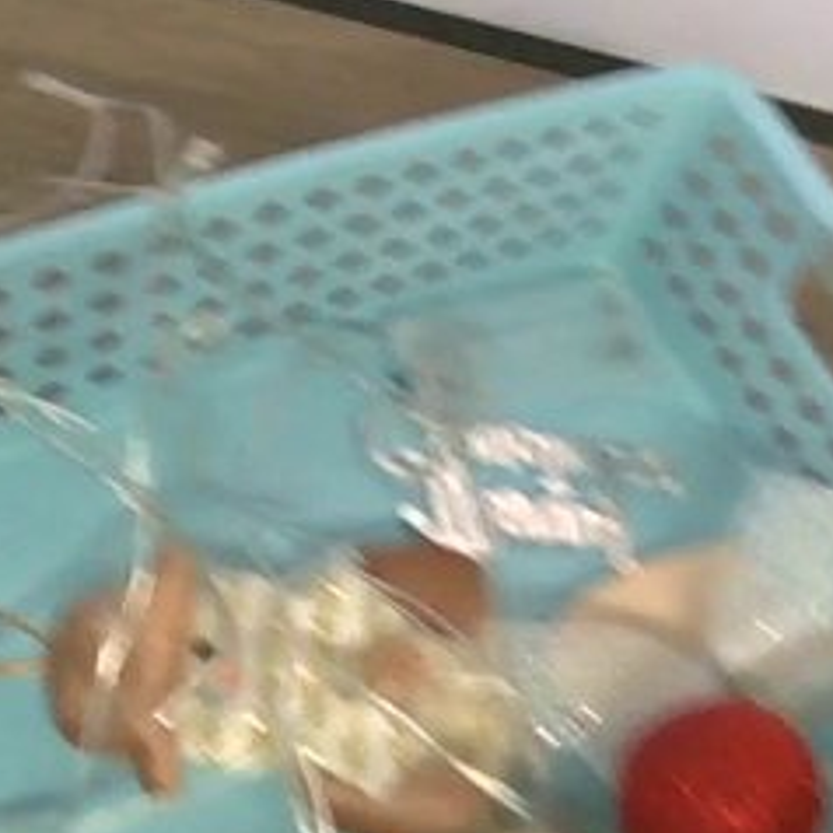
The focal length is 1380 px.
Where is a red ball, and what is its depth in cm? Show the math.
Pixel: (726, 792)
Endpoints: (621, 803), (824, 803)
Apparent span = 824 − 621 = 203 px
Real span ≈ 4.6 cm
Distance = focal length × real span / apparent span = 1380 × 4.6 / 203 = 31.3 cm
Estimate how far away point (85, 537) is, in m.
0.36
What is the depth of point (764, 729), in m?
0.32
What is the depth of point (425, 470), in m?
0.40
